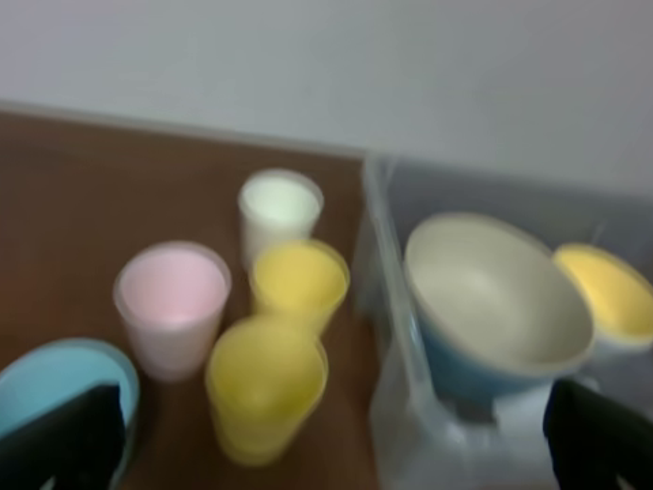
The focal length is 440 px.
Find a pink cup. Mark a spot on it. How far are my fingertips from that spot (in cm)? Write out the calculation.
Where the fingertips would meet: pixel (321, 402), depth ≈ 9.5 cm
Pink cup: pixel (173, 286), depth ≈ 35.5 cm
Forward = object depth − fingertip depth = 35.5 − 9.5 = 26.0 cm
Right of the fingertips ≈ -12.2 cm
Down from the fingertips ≈ -0.1 cm
Straight-line distance = √(forward² + right² + down²) = √(26.0² + (-12.2)² + (-0.1)²) = 28.7 cm
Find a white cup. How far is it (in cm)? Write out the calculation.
Pixel: (282, 196)
Edge pixels: (242, 220), (318, 214)
Span in the image = √((318 − 242)² + (220 − 214)²) = 76 px
Physical span ≈ 7.3 cm
Distance from the camera = focal length × physical span ÷ span in the image = 440 × 7.3 ÷ 76 = 42.3 cm
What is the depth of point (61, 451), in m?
0.074
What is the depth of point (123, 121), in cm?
60.5
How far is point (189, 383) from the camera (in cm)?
35.6
